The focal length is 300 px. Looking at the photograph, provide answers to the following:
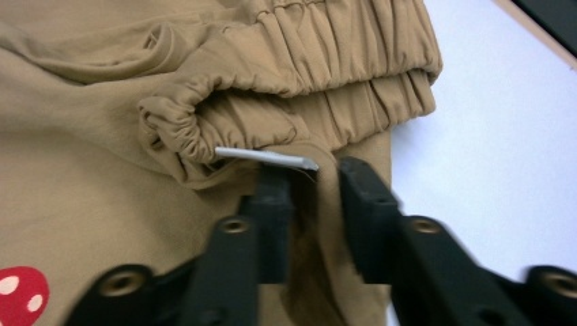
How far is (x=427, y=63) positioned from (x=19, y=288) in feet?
0.604

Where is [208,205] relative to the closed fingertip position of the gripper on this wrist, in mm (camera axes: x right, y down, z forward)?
(-40, 10, 3)

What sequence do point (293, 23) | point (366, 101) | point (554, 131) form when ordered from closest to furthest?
point (293, 23) < point (366, 101) < point (554, 131)

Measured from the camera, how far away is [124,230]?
10.0 centimetres

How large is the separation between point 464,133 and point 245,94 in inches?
6.39

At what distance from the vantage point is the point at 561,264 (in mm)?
177

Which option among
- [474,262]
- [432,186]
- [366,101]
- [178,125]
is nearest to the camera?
[474,262]

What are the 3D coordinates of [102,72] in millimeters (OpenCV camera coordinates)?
(-77, -37, 122)

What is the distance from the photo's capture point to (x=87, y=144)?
11.2 centimetres

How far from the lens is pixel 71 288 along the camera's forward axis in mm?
88

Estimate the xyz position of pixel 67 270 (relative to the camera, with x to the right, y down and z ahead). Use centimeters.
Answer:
(-6.8, 3.3, 9.0)

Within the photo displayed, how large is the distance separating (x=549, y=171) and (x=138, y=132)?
260 mm

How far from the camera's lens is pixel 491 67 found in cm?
23.9

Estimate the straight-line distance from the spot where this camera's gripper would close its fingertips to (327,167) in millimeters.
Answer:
18

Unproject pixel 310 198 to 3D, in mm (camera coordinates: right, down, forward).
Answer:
(7, 12, 97)

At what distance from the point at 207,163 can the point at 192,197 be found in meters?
0.021

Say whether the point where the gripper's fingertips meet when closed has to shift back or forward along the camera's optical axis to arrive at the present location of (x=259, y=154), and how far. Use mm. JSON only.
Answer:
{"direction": "back", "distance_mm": 21}

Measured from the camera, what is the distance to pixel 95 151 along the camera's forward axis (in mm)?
112

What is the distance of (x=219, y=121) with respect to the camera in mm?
101

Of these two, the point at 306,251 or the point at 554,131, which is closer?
the point at 306,251

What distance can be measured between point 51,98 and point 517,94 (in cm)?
30.0

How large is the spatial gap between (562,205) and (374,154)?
15.7cm

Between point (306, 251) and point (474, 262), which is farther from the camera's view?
point (306, 251)

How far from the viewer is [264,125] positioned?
0.330 ft

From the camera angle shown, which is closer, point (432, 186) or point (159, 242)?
point (159, 242)

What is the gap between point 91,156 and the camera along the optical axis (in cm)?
11.1

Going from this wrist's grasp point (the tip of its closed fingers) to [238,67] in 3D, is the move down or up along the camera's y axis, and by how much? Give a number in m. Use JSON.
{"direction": "up", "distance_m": 0.038}
